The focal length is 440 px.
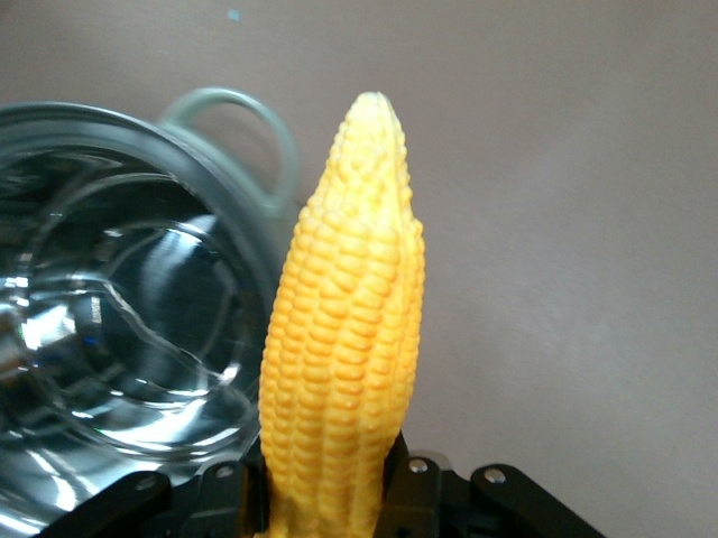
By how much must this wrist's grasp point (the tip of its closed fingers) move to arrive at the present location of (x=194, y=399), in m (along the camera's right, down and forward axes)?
(-0.114, 0.037, 0.159)

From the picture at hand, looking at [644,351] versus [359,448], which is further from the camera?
[644,351]

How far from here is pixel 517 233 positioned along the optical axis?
319mm

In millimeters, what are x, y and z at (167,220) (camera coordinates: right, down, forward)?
(-136, -35, 302)

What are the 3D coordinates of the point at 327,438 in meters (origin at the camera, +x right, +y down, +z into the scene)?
(-0.009, 0.043, 0.112)

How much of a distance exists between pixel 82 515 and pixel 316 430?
0.055m

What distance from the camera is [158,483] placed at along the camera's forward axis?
0.108 m

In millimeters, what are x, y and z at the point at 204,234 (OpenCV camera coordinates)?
(-110, -25, 304)

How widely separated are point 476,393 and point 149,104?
0.333 metres

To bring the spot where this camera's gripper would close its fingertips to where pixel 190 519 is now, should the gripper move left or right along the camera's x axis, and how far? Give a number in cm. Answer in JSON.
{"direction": "left", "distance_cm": 2.5}

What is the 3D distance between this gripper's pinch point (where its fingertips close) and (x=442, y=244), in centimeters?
19.2

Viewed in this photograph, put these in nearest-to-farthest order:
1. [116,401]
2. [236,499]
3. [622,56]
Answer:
[236,499] < [622,56] < [116,401]

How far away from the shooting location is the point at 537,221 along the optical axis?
318mm

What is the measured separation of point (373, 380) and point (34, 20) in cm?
39.5

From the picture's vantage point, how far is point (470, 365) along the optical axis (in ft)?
1.088

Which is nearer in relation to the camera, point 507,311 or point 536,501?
point 536,501

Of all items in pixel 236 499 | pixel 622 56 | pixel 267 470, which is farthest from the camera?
pixel 622 56

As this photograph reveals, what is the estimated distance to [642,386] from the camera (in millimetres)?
326

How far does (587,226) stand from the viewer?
31.6 centimetres

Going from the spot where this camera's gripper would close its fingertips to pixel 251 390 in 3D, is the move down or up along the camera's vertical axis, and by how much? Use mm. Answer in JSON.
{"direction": "down", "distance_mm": 27}

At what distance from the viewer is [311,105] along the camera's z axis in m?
0.319

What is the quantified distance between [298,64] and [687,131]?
28.2 centimetres

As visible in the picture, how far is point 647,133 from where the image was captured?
1.008 feet

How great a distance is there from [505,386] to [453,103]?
0.705 feet

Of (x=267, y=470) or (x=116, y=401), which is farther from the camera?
(x=116, y=401)

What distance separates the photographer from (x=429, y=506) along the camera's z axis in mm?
92

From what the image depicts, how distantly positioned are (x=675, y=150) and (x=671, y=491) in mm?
259
